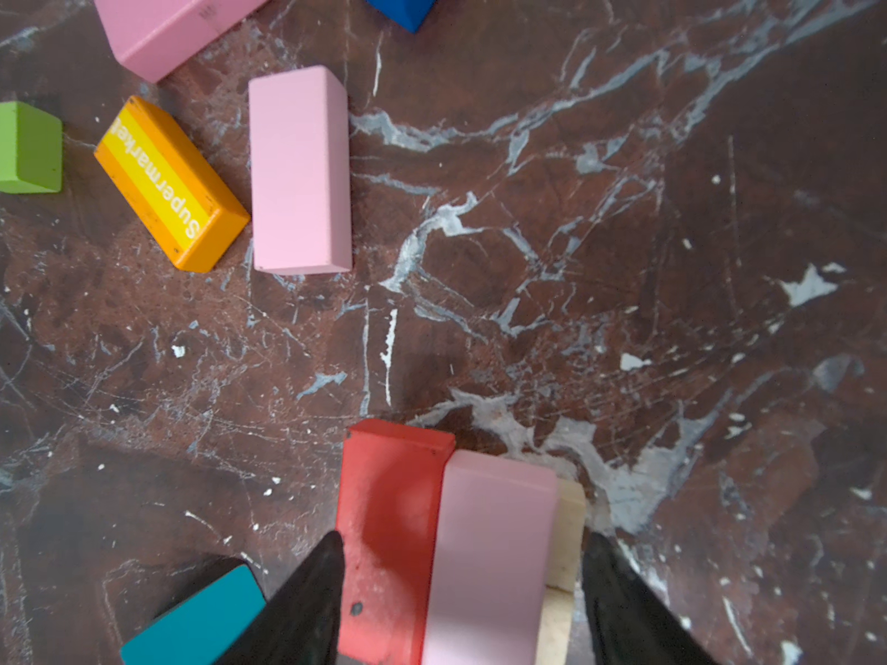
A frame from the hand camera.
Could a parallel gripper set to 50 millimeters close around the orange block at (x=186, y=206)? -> Yes
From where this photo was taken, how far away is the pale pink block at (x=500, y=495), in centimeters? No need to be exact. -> 10 centimeters
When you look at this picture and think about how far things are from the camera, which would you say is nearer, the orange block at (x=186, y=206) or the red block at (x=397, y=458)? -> The red block
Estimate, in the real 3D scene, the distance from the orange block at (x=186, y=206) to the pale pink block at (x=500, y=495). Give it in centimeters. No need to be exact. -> 14 centimeters
